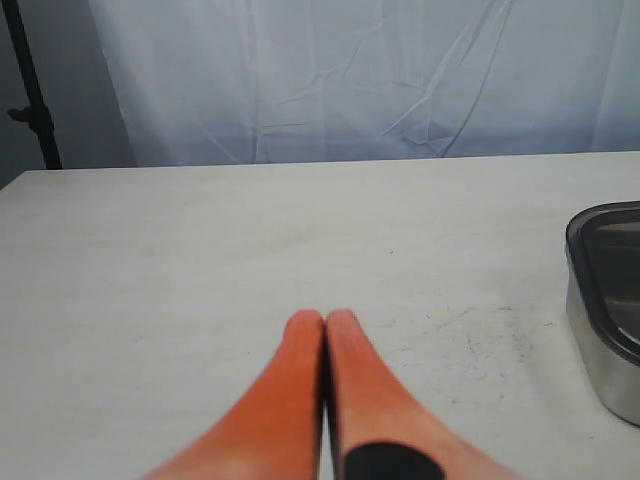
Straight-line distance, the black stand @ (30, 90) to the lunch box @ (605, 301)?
28.7 inches
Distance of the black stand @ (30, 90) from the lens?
27.1 inches
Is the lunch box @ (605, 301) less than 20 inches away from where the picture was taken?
Yes
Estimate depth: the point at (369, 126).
28.9 inches
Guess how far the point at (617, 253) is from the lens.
14.3 inches
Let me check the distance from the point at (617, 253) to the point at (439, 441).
14.1 inches
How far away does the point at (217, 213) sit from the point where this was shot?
23.1 inches
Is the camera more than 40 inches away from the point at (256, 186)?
No
